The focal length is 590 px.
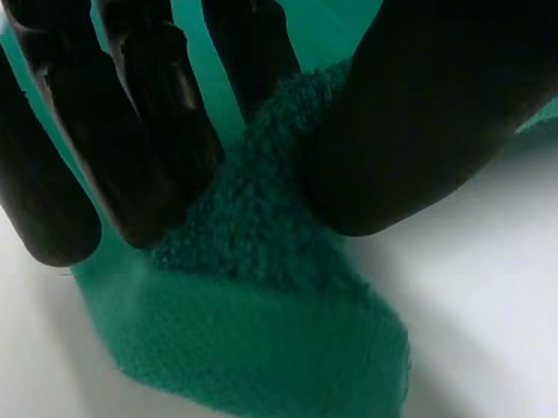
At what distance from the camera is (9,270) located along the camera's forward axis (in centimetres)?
19.6

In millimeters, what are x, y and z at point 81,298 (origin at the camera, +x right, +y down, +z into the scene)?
(-64, 29, 184)

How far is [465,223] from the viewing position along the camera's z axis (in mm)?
170

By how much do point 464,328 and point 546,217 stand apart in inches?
1.64

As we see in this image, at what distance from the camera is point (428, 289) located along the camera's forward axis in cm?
16.1

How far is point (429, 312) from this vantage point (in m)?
0.158

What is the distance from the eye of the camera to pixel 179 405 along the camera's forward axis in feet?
0.525

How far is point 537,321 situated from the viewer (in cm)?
15.5

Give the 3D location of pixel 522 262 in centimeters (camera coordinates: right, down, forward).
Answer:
(6.4, 1.5, 16.3)

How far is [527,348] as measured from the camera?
15.2 centimetres

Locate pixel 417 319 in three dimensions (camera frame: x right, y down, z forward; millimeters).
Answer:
(36, 29, 157)

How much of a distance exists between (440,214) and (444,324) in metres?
0.033

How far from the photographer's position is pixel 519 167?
7.02 inches

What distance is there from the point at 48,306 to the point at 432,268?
0.120 metres

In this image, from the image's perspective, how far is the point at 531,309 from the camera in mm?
157
